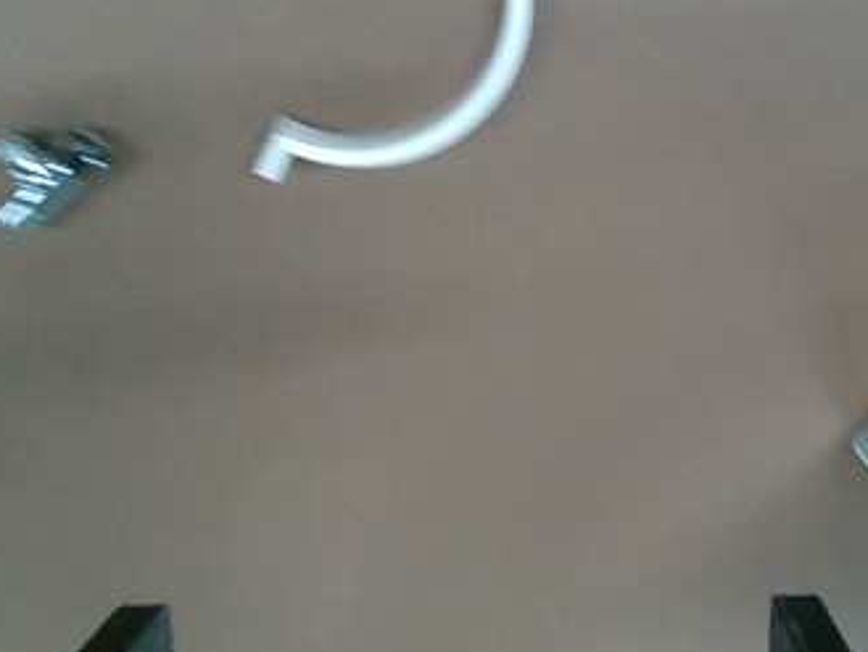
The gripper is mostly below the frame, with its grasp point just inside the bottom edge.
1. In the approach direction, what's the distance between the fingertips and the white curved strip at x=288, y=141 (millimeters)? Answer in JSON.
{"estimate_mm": 336}
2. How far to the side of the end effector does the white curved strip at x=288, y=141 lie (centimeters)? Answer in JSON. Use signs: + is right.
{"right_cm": -11.2}
